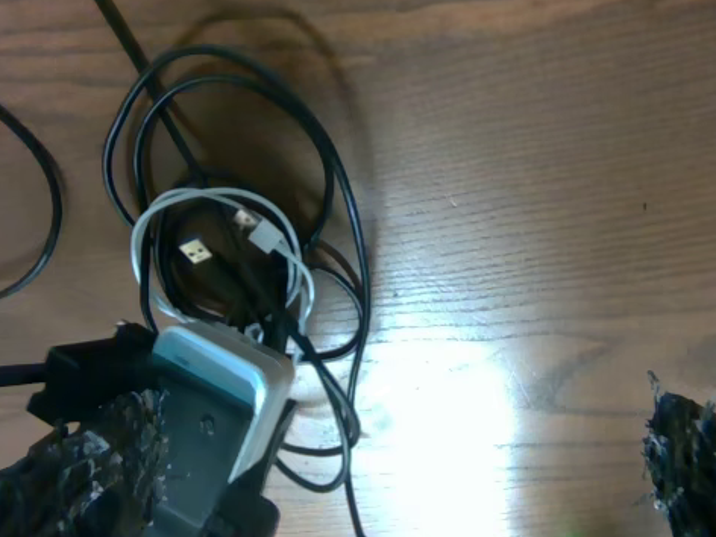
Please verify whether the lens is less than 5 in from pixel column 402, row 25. no
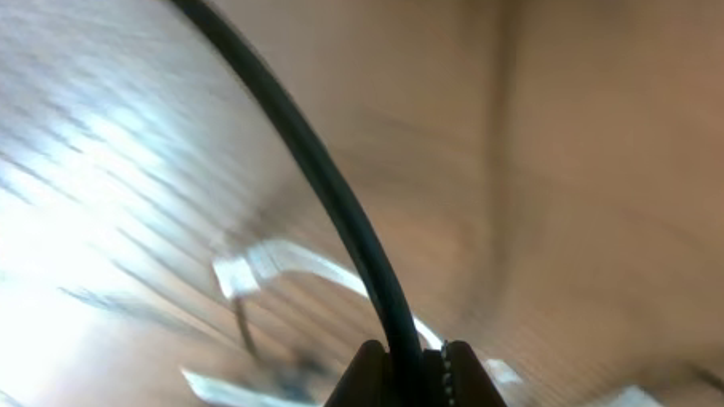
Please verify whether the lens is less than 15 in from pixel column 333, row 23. yes
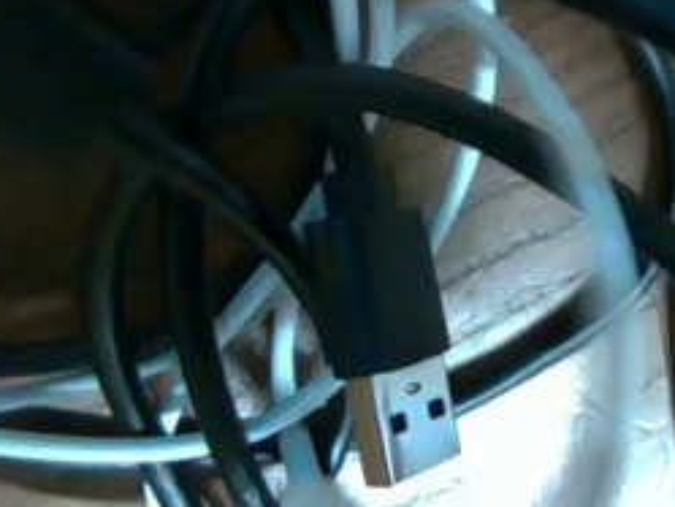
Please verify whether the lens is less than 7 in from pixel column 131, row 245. yes
